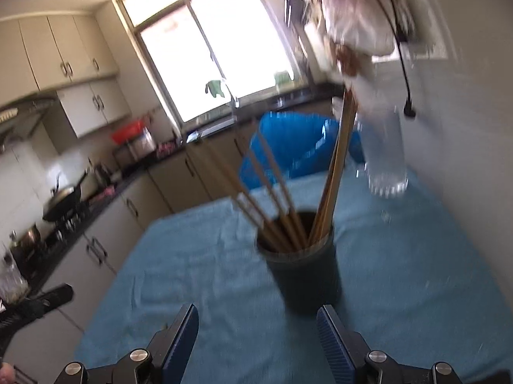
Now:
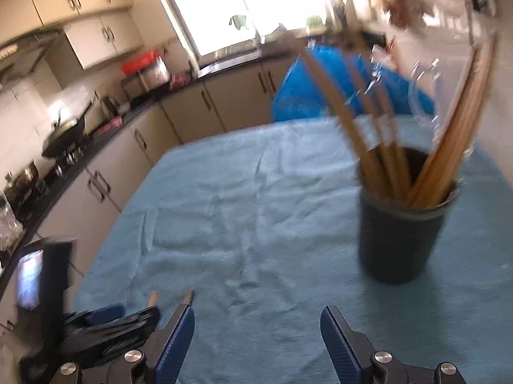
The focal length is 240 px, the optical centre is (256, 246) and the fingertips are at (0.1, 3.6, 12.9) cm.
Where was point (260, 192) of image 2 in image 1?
[219, 256]
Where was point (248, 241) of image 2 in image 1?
[206, 295]
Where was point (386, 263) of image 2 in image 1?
[305, 300]
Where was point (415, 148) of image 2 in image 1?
[307, 210]
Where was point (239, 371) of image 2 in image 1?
out of view
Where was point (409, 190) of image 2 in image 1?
[306, 242]
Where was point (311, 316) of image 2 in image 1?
[248, 344]
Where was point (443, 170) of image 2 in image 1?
[323, 219]
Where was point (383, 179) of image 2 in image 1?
[286, 240]
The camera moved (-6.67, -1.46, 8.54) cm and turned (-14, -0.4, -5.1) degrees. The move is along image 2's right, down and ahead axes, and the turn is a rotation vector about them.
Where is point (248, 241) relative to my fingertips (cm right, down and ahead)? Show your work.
Same point in image 1: (206, 295)
Lens distortion: small
Without the rotation = (206, 295) rotated by (14, 0.4, 5.1) degrees = (207, 231)
Shift in x = 207 - 248 = -41 px
Pixels from centre = 207 - 256 = -49 px
Depth = (focal length · move right - pixels from centre · move ahead) / shift = (240 · (-6.67) - (-49) · 8.54) / (-41) = (-1600.8 - (-418.46)) / (-41) = -1182.34 / (-41) = 28.8 cm
Right of the camera = (x - centre x) · depth / focal length = (248 - 256) · 28.8 / 240 = -1.0 cm
Down from the camera = (y - centre y) · depth / focal length = (241 - 246) · 28.8 / 240 = -0.6 cm
Offset = (right, down, depth) - fingertips = (-1.0, -0.6, 28.8) - (0.1, 3.6, 12.9) = (-1.1, -4.2, 15.9) cm
Between the fingers? no
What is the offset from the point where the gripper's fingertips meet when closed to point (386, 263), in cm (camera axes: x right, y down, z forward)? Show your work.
Same point in image 1: (305, 300)
Lens distortion: too large to triangulate
Depth ≈ 17.9 cm
Right of the camera ≈ 10.9 cm
Down from the camera ≈ 1.4 cm
Offset = (right, down, depth) - fingertips = (10.9, 1.4, 17.9) - (0.1, 3.6, 12.9) = (10.8, -2.2, 5.0) cm
Between the fingers? no
